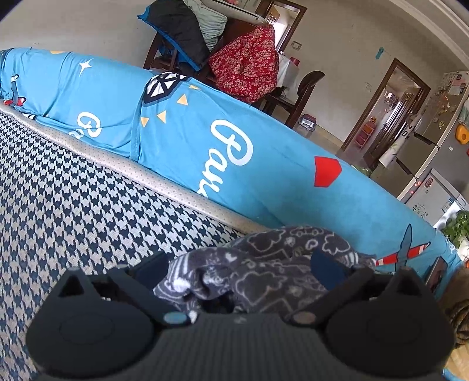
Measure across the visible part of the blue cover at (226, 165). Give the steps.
Real size ~ 18.2 cm
Opposite edges: (211, 200), (254, 107)
Size in the image = sqrt((254 - 211)**2 + (200 - 107)**2) = 102 px
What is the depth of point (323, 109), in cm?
335.9
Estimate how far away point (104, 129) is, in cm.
35.0
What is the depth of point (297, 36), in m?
2.87
